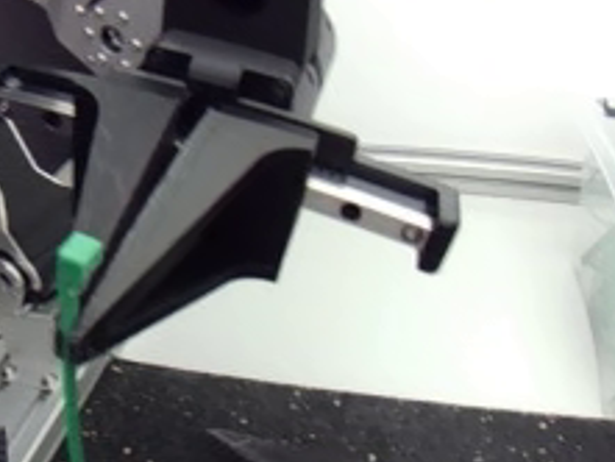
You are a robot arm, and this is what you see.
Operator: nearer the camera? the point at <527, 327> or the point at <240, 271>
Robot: point at <240, 271>
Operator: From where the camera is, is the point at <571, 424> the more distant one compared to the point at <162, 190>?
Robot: Yes
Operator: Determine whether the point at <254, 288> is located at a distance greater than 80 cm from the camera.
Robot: No
